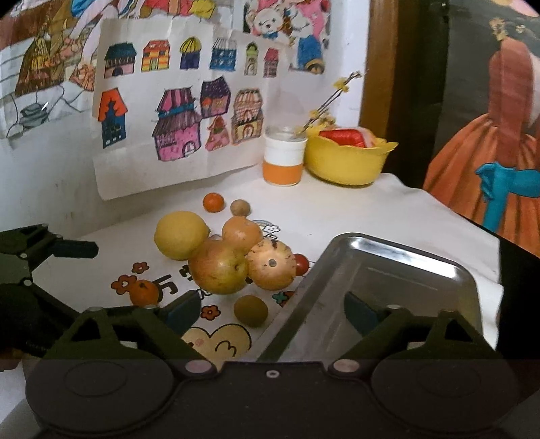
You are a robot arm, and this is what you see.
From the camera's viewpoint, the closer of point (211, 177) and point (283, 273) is point (283, 273).
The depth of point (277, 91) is 44.6 centimetres.
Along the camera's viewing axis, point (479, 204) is 59.5 centimetres out.
